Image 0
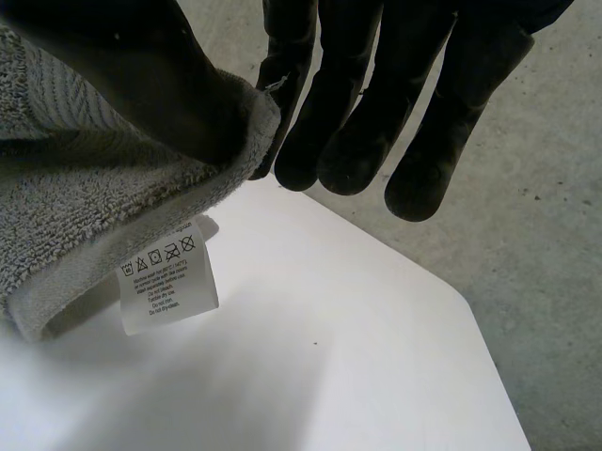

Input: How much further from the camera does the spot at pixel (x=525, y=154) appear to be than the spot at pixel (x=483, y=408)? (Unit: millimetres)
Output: 244
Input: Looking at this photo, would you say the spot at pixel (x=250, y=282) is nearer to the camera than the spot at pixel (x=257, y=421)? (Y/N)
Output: N.
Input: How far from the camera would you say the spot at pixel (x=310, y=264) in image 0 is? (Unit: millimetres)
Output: 441
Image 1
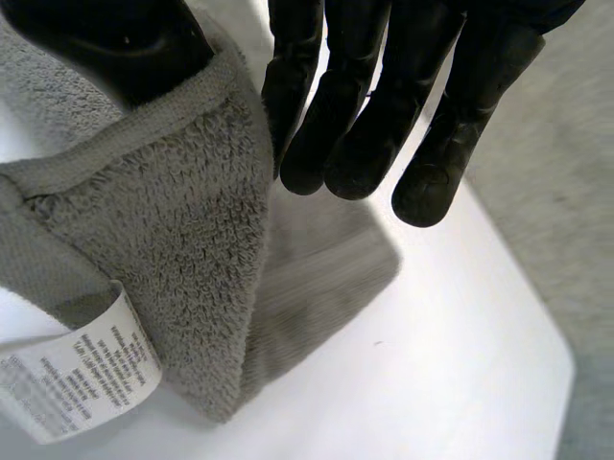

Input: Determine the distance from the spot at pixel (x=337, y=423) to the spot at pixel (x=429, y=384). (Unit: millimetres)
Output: 122
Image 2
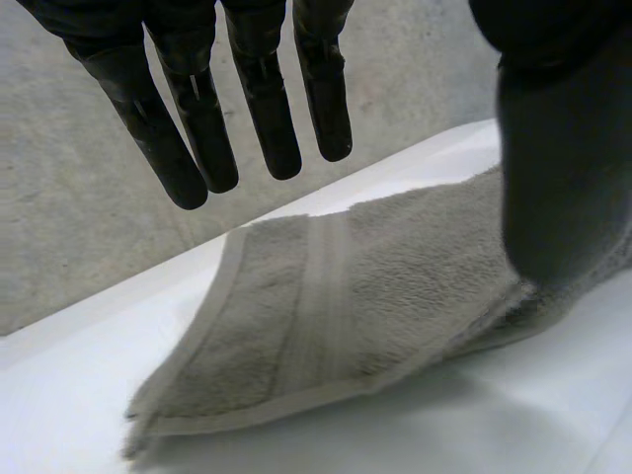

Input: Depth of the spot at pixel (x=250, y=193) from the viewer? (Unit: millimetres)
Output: 631
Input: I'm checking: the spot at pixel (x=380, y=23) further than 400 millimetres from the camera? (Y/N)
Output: Y.
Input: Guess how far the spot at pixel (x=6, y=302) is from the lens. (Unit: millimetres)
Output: 463
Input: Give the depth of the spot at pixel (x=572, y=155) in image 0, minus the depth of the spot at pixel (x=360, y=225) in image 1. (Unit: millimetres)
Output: 196
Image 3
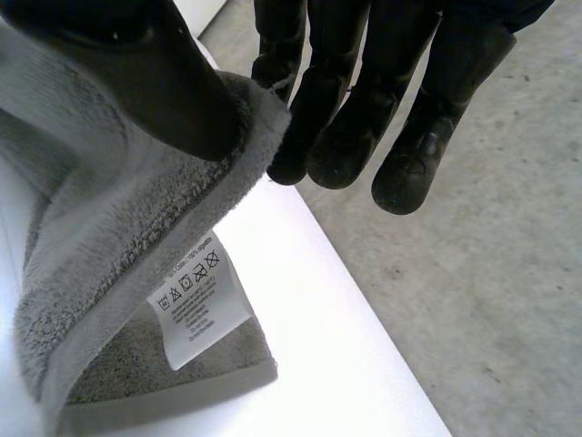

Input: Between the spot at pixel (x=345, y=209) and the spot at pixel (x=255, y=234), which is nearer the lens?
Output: spot at pixel (x=255, y=234)
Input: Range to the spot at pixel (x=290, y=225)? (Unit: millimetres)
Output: 610
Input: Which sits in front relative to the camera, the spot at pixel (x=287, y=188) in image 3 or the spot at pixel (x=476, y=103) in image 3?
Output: spot at pixel (x=476, y=103) in image 3
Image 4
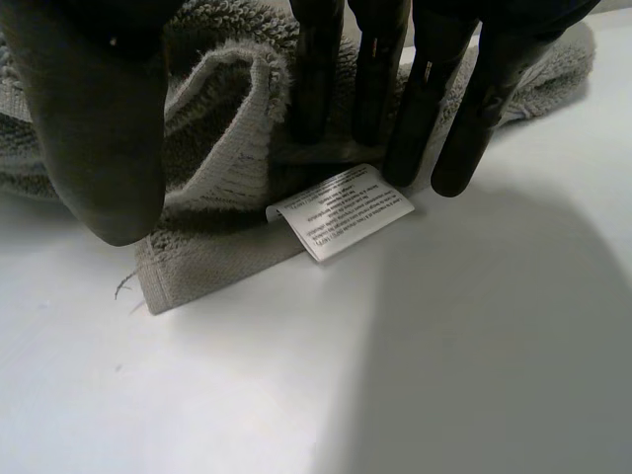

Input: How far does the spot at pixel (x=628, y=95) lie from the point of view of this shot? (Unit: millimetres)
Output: 216
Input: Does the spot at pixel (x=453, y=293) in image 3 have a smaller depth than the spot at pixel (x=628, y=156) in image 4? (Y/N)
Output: N.
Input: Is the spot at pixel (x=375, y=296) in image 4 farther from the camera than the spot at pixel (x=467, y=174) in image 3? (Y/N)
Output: N.
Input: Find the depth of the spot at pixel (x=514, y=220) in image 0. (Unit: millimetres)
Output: 636
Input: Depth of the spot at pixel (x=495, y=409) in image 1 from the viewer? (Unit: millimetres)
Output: 395
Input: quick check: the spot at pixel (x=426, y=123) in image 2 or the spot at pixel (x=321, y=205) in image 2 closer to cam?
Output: spot at pixel (x=321, y=205) in image 2
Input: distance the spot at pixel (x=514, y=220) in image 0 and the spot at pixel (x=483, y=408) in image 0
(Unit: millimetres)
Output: 383
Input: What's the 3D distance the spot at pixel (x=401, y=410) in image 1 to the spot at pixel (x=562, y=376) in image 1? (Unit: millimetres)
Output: 385
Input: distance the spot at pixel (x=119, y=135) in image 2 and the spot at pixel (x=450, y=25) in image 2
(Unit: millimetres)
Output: 757
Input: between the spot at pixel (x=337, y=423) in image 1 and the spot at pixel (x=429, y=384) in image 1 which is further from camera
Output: spot at pixel (x=429, y=384) in image 1
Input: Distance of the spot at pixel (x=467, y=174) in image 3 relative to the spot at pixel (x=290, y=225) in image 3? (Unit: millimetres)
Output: 308
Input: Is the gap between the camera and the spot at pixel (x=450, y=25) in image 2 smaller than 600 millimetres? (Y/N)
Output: N.
